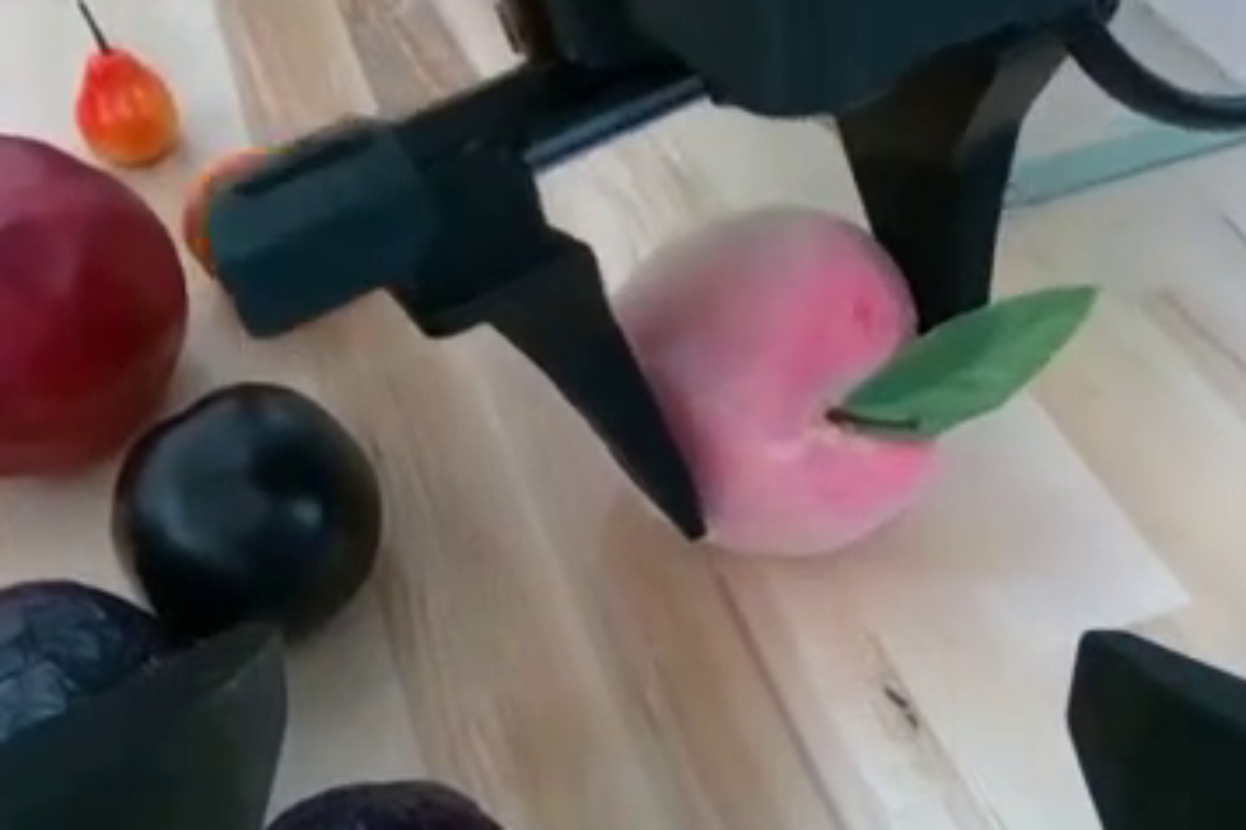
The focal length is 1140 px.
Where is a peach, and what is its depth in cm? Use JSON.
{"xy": [768, 383], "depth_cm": 21.9}
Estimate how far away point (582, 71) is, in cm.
18.6
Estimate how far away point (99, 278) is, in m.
0.259
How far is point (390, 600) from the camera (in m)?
0.269
